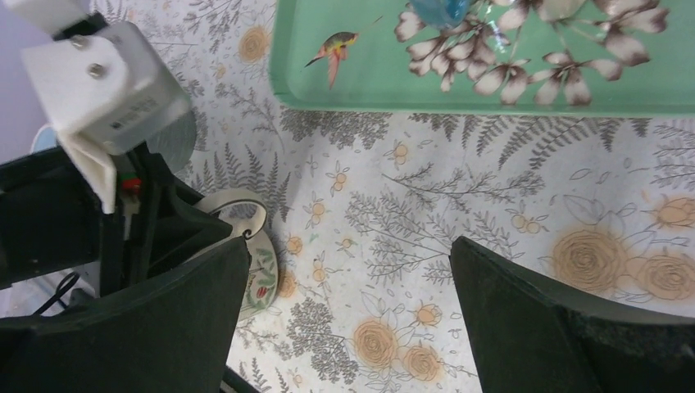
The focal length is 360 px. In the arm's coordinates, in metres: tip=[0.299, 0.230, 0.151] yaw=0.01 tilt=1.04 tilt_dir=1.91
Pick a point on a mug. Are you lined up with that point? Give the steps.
Mug: pixel (228, 198)
Going straight down, the gripper lands at: (441, 236)
Offset right in the image ≈ -0.139 m
Offset up in the image ≈ 0.030 m
Image right, in the arm's axes = (cos(yaw), sin(yaw)) = (cos(0.01), sin(0.01)) = (1.000, 0.010)
Image up, in the arm's axes = (-sin(yaw), cos(yaw)) = (-0.010, 1.000)
Move = offset right × image right + offset up × image up = -0.139 × (1.000, 0.010) + 0.030 × (-0.010, 1.000) = (-0.139, 0.029) m
New position = tip + move = (0.299, 0.230) + (-0.139, 0.029) = (0.160, 0.259) m
Length of the move = √((-0.139)² + 0.029²) = 0.142 m
Lined up (within 0.02 m)? 0.142 ≥ 0.02, so no
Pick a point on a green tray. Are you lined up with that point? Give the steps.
Green tray: pixel (645, 65)
Going straight down, the gripper lands at: (441, 236)
Offset right in the image ≈ 0.132 m
Offset up in the image ≈ 0.106 m
Image right, in the arm's axes = (cos(yaw), sin(yaw)) = (cos(0.01), sin(0.01)) = (1.000, 0.010)
Image up, in the arm's axes = (-sin(yaw), cos(yaw)) = (-0.010, 1.000)
Move = offset right × image right + offset up × image up = 0.132 × (1.000, 0.010) + 0.106 × (-0.010, 1.000) = (0.131, 0.107) m
New position = tip + move = (0.299, 0.230) + (0.131, 0.107) = (0.430, 0.337) m
Length of the move = √(0.131² + 0.107²) = 0.169 m
Lined up (within 0.02 m)? 0.169 ≥ 0.02, so no
